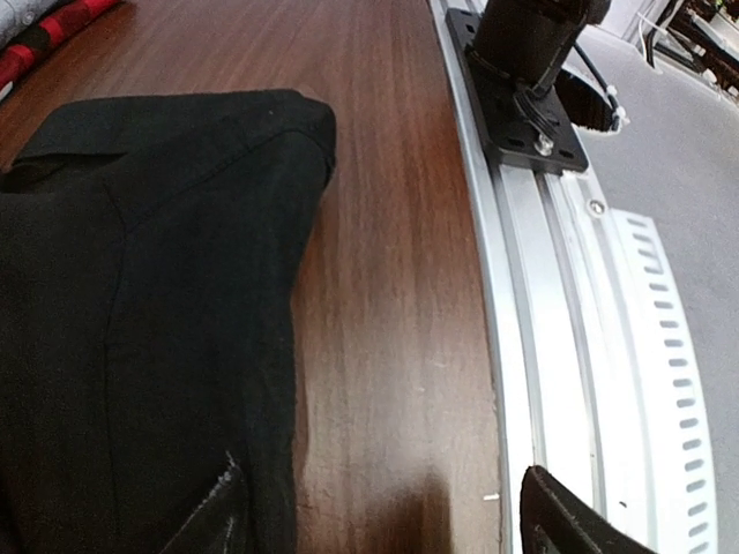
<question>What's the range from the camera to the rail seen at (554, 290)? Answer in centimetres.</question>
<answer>About 16.9 centimetres.</answer>
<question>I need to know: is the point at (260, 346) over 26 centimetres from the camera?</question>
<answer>No.</answer>
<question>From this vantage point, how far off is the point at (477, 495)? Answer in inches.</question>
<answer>About 4.9 inches.</answer>
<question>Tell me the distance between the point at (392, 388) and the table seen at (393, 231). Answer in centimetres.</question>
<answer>About 6.9 centimetres.</answer>
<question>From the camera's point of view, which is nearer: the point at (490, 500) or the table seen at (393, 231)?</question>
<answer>The point at (490, 500).</answer>
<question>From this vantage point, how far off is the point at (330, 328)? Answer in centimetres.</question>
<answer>About 14.6 centimetres.</answer>
